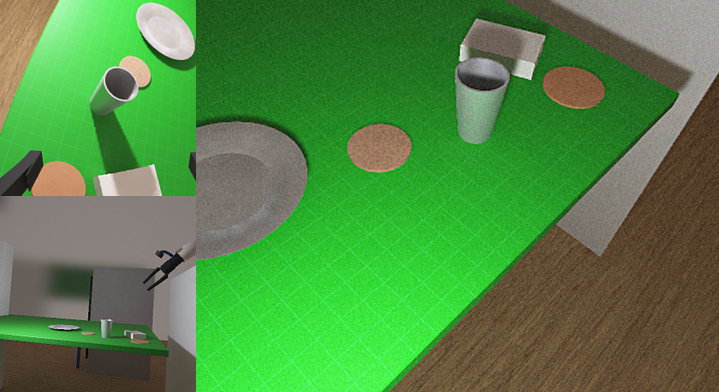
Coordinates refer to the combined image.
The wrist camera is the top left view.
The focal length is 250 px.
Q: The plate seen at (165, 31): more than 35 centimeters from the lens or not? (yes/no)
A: yes
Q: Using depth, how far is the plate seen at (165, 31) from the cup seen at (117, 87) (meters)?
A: 0.319 meters
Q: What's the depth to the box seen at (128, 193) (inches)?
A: 16.8 inches
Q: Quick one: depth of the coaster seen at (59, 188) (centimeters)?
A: 41.3 centimeters
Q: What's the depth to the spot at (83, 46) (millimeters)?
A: 566 millimeters
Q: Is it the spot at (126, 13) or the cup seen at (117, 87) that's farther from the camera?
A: the spot at (126, 13)
